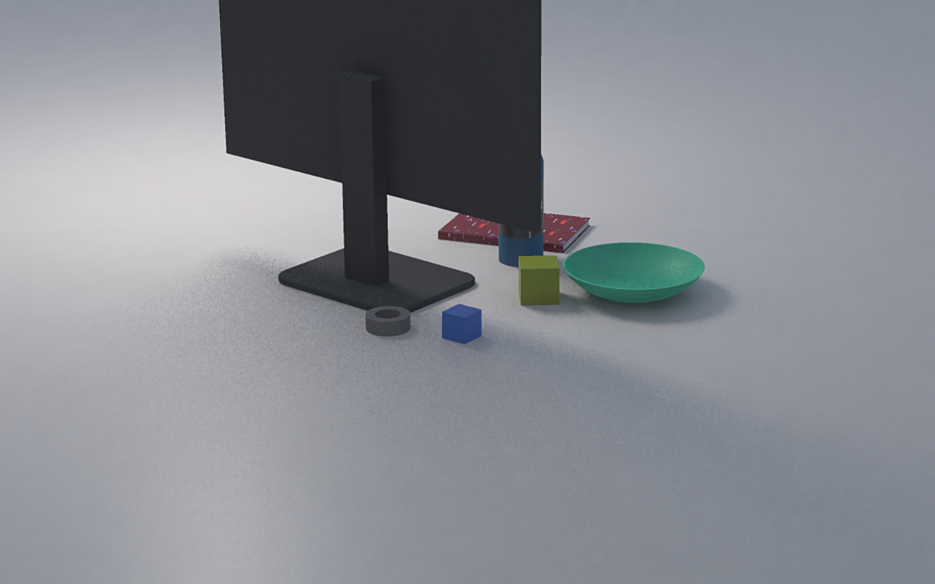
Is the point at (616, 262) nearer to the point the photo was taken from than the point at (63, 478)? no
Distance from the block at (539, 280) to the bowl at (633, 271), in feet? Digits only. 0.5
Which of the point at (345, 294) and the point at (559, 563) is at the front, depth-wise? point at (559, 563)
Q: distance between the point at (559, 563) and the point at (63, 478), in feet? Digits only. 1.8
